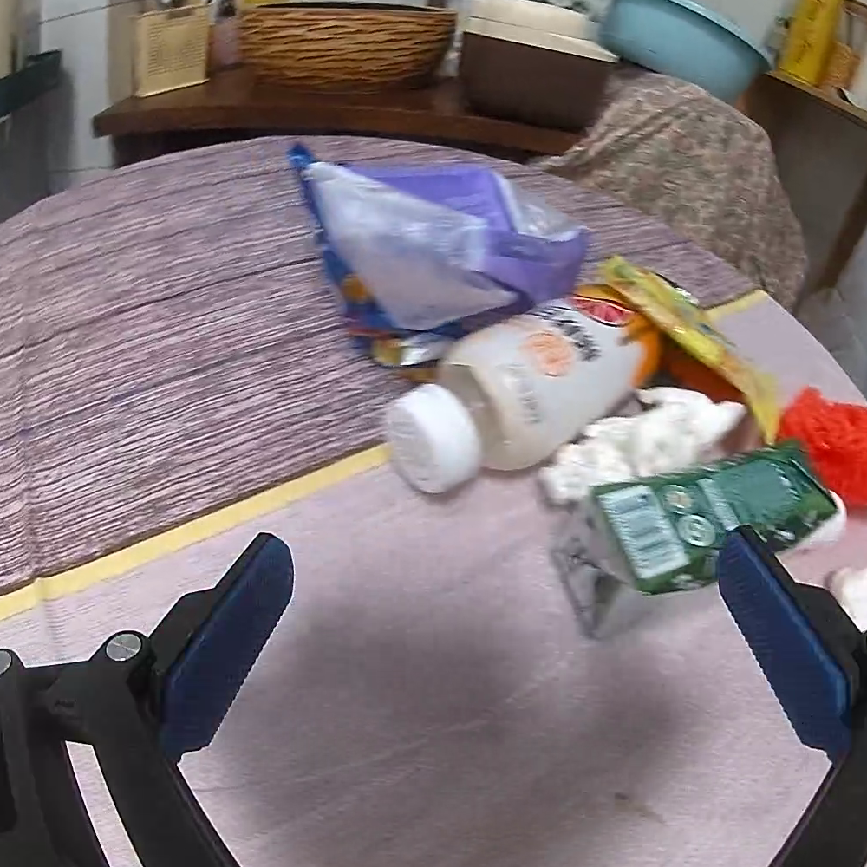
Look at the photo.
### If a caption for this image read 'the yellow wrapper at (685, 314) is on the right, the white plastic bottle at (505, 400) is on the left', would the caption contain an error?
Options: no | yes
no

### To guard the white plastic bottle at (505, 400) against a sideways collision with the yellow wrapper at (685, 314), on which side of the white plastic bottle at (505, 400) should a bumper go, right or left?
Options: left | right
right

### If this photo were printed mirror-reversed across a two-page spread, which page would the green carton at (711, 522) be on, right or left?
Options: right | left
left

